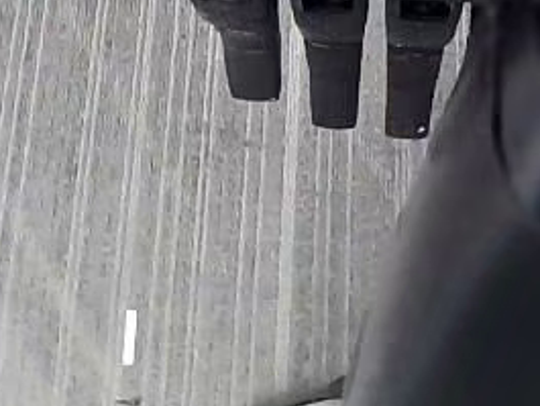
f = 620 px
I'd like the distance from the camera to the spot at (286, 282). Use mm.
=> 659
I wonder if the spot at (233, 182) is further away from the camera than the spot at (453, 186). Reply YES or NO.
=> YES
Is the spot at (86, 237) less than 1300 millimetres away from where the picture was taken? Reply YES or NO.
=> YES
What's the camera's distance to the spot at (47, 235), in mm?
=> 712
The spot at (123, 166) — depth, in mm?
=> 705
